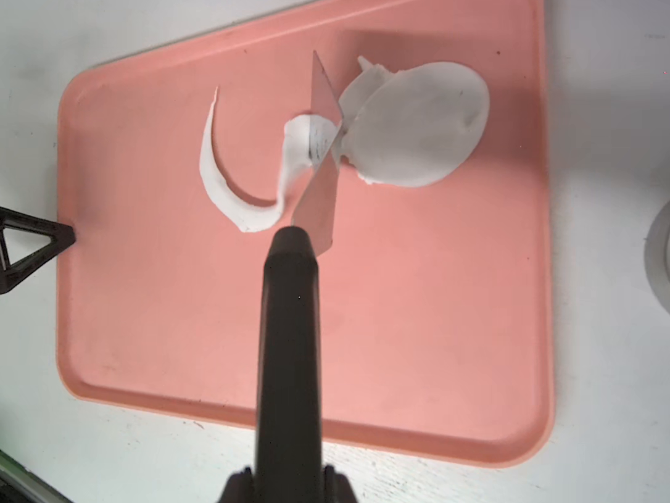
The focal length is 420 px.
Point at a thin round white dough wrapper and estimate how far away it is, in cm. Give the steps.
Location: (417, 129)
Opposite edges: (383, 84), (456, 167)
Size in pixels = √((456 - 383)² + (167 - 84)²) = 111 px
Physical size ≈ 6.9 cm
Depth = focal length · physical size / size in pixels = 420 · 6.9 / 111 = 26.1 cm
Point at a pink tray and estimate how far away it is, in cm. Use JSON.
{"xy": [437, 260], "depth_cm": 25.3}
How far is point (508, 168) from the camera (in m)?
0.238
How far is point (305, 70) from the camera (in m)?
0.292
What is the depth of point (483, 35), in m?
0.246
